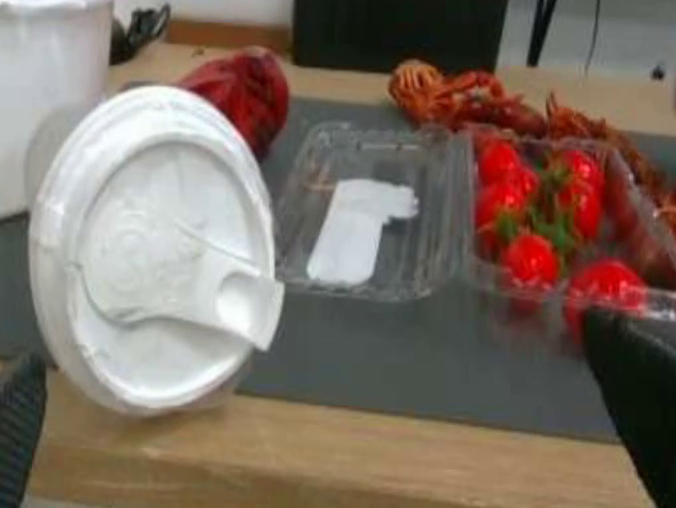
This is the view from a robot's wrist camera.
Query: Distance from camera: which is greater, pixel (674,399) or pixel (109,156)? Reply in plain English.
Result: I think pixel (109,156).
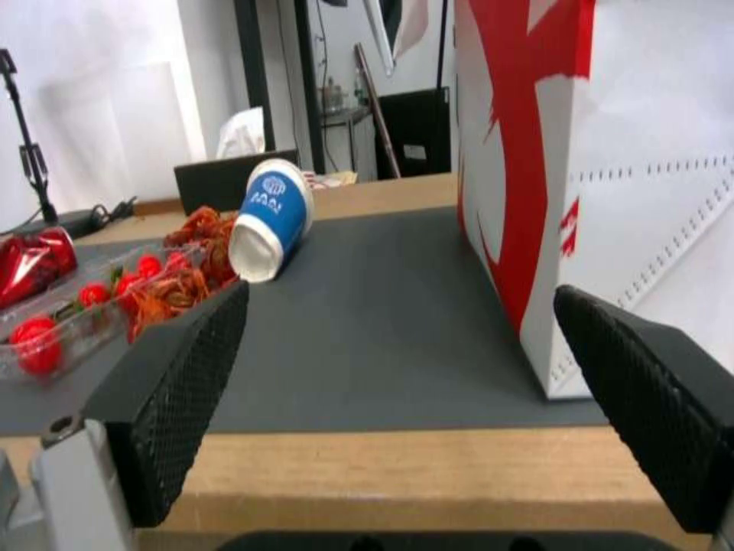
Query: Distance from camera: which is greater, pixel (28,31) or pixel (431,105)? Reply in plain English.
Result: I think pixel (431,105).
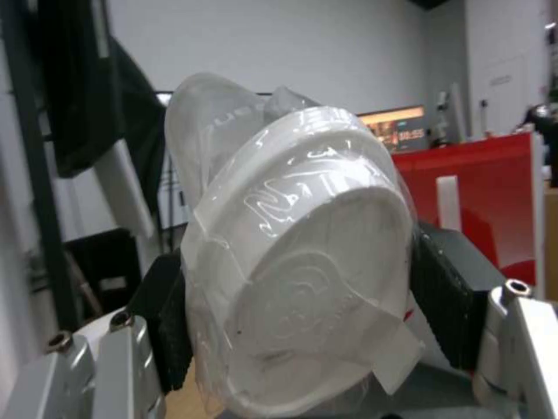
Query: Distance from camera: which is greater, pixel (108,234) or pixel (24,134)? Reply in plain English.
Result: I think pixel (108,234).
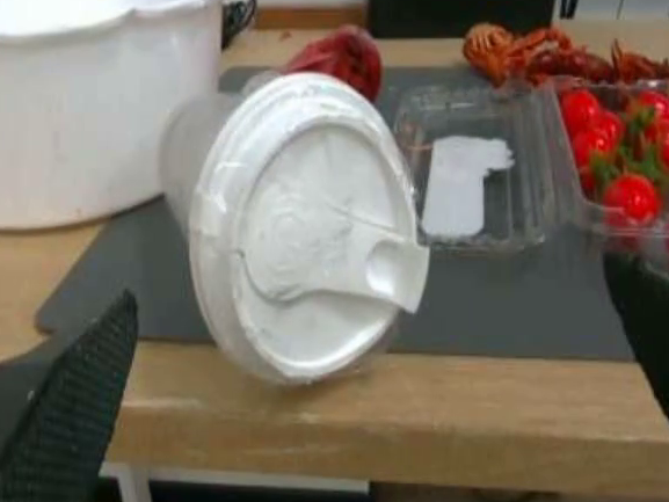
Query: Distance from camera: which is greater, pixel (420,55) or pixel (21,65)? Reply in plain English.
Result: I think pixel (420,55).
